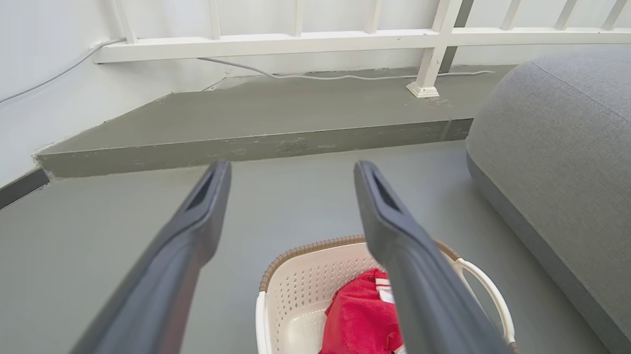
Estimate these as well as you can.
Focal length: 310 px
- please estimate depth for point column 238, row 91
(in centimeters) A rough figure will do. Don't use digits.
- Ninety centimetres
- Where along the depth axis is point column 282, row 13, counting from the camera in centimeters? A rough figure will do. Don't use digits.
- Ninety-one centimetres
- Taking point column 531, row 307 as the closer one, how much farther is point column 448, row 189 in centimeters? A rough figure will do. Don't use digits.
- Nineteen centimetres
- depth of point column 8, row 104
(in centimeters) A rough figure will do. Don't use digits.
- Fifty-three centimetres
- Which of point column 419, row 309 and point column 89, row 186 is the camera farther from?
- Point column 89, row 186
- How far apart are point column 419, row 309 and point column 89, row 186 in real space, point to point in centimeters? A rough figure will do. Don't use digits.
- Eighty-two centimetres
